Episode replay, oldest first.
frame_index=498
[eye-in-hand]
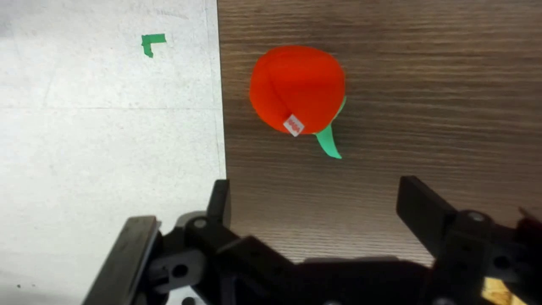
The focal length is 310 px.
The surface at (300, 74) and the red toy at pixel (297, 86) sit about 6 mm from each other.
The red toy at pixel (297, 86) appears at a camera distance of 156 mm.
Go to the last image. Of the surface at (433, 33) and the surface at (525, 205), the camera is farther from the surface at (525, 205).
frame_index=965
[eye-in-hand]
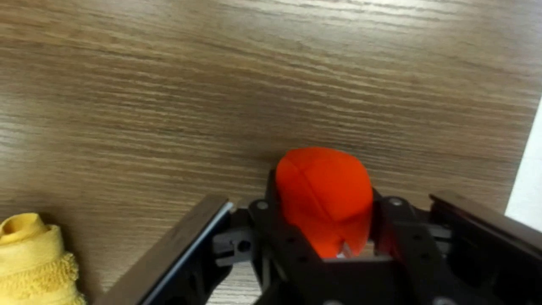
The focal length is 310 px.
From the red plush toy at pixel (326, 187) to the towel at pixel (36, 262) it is 149 mm.
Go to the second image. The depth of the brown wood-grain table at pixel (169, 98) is 154 mm.
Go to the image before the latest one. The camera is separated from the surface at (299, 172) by 219 mm.
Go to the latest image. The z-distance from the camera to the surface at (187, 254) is 94 mm.
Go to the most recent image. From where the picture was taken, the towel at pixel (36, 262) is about 156 mm away.
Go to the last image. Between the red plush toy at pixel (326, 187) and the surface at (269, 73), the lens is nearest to the red plush toy at pixel (326, 187).
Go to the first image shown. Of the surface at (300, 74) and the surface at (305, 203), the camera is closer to the surface at (300, 74).
